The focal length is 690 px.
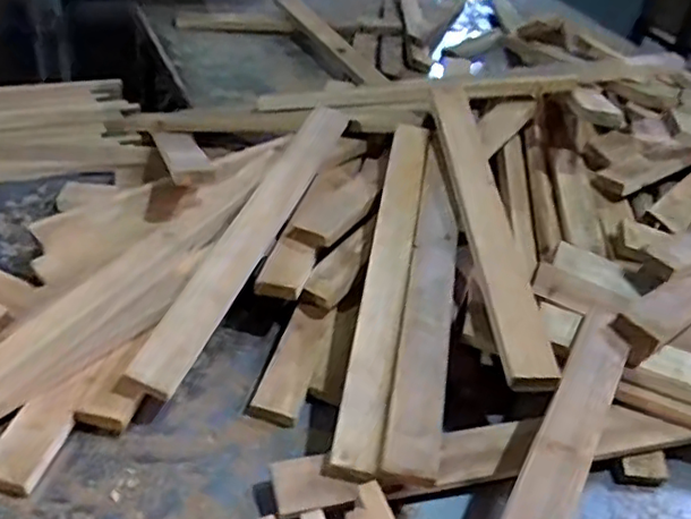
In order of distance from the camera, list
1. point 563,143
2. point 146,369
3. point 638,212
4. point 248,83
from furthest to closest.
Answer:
1. point 248,83
2. point 563,143
3. point 638,212
4. point 146,369

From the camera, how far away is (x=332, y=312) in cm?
82.2

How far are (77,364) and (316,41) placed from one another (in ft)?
3.66

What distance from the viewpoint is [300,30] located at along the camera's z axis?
66.32 inches

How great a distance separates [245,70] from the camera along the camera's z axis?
1538mm

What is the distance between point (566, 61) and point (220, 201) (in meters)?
0.76

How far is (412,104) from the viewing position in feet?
3.64

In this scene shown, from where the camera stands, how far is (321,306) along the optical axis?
823mm

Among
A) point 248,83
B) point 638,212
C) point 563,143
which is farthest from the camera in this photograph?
point 248,83

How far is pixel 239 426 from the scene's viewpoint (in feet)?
2.37

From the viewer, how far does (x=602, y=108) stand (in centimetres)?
100.6

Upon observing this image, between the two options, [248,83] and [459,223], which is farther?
[248,83]

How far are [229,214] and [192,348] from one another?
0.733ft

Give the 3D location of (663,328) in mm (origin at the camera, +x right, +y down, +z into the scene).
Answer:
(337, 73, 729)

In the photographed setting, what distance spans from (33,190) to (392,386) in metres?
0.65

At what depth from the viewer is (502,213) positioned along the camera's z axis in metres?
0.88

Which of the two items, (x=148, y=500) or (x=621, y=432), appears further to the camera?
(x=621, y=432)

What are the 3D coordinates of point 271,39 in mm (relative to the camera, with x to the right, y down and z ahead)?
(-181, -538, 1676)

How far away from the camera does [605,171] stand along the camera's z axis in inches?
41.21

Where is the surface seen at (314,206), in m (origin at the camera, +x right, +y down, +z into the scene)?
(-0.042, -0.071, 0.921)

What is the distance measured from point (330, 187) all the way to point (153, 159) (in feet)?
1.11

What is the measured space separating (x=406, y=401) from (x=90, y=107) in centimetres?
112.0

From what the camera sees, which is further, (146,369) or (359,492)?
(146,369)
